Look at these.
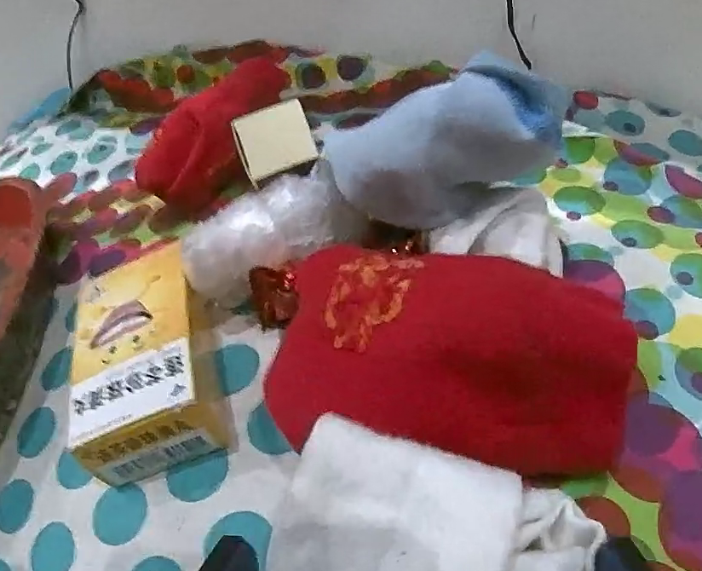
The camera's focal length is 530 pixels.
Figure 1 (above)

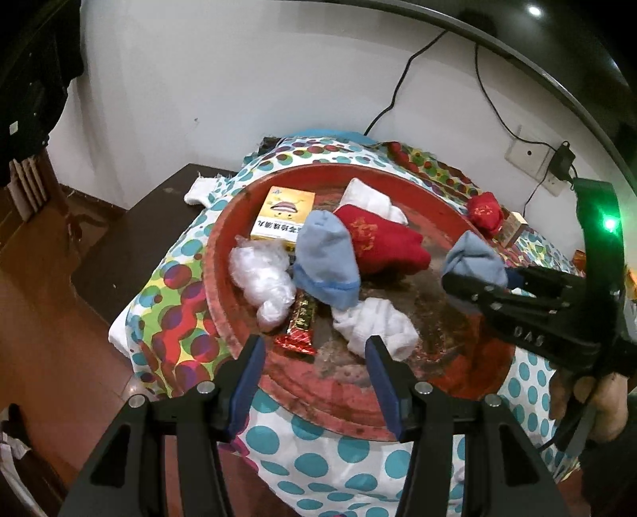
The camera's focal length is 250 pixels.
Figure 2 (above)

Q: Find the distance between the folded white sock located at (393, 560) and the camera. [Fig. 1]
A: Around 3.6 in
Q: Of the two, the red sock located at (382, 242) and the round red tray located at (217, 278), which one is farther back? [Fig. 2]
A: The red sock
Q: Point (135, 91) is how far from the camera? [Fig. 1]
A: Around 16.5 in
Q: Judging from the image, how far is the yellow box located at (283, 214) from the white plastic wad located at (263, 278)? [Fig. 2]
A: Around 3.3 in
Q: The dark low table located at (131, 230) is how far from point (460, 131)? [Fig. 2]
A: Around 28.1 in
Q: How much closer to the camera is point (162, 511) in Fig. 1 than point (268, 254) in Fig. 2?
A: 1.3 in
